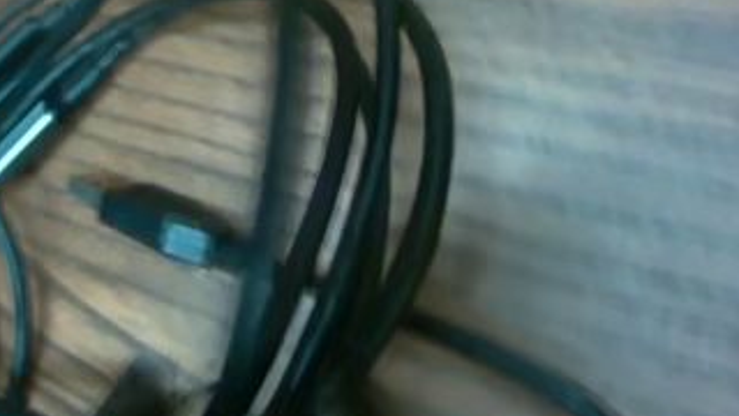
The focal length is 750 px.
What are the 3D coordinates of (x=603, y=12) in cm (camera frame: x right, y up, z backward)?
(4.9, 4.1, -16.2)

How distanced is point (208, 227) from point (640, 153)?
9.1cm

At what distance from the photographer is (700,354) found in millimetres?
152

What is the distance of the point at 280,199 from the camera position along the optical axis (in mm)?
164

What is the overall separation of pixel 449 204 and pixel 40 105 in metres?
0.099

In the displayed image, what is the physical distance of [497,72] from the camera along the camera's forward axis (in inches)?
6.44

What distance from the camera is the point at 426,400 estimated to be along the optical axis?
158 mm

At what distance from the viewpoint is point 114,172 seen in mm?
173

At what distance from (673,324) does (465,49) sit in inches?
2.65

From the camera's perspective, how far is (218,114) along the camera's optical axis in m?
0.171

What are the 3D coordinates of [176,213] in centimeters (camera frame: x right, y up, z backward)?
(-4.4, -0.1, -16.8)

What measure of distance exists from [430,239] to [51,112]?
0.095m

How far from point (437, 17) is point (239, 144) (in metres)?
0.053

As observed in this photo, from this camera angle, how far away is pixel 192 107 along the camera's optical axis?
0.565 feet

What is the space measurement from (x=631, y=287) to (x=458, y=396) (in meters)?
0.040

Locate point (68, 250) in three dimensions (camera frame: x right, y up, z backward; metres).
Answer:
(-0.072, -0.010, -0.173)

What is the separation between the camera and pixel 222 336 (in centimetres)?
16.5

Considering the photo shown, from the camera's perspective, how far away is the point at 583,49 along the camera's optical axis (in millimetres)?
162
